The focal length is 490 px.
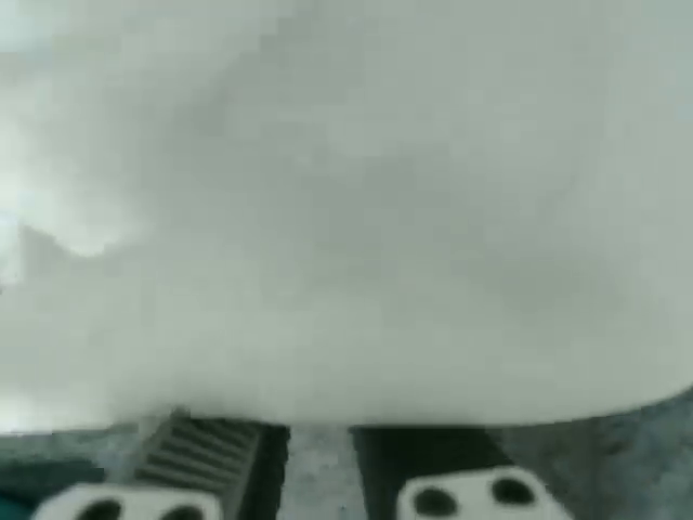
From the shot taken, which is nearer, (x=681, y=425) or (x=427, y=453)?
(x=427, y=453)

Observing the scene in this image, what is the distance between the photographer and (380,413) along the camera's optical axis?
0.403 ft

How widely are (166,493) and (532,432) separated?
119mm

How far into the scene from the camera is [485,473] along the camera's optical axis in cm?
9.8

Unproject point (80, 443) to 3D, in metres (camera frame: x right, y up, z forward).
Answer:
(-0.081, -0.056, 0.151)

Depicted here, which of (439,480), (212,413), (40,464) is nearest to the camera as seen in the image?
(439,480)

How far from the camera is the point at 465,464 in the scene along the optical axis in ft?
0.349

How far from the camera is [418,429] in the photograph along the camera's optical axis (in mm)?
120

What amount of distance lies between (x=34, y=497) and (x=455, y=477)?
0.479 ft

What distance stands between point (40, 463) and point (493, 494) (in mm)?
140

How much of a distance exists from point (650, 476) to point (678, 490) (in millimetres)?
17

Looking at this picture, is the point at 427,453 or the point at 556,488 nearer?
the point at 427,453

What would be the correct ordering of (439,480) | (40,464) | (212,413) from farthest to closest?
(40,464)
(212,413)
(439,480)

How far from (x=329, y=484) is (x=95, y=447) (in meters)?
0.076

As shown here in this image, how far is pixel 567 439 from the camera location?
163 millimetres

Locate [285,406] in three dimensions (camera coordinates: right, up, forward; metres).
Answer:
(-0.015, -0.036, 0.122)

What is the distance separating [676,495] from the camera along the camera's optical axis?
0.598ft

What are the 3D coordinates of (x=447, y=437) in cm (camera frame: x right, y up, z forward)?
(2.4, -4.1, 11.6)

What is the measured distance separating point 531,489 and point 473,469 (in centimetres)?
1.3

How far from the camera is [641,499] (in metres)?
0.183

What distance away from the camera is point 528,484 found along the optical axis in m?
0.096

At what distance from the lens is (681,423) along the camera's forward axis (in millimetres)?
160

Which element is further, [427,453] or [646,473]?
[646,473]
